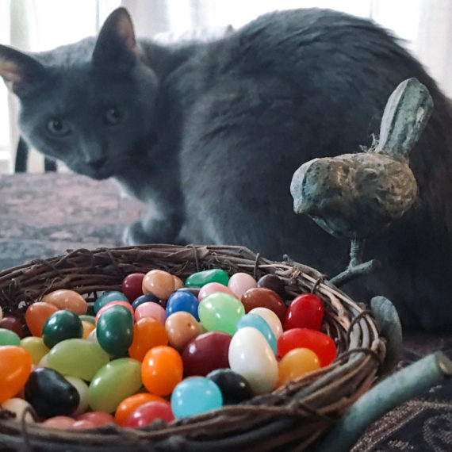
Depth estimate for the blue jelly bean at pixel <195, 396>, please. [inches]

Roughly 9.1 inches from the viewpoint.

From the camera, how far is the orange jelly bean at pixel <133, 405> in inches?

Looks like 9.6 inches.

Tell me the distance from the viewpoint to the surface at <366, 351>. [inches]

Its depth is about 9.3 inches.

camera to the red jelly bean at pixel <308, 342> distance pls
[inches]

Maybe 10.5 inches.

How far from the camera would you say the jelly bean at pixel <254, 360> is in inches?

Estimated at 9.6 inches.

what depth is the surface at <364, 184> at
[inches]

Close to 9.9 inches.

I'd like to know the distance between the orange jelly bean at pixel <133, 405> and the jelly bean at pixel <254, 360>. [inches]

About 1.5 inches apart.

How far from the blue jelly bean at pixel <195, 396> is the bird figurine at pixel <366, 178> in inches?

3.3 inches

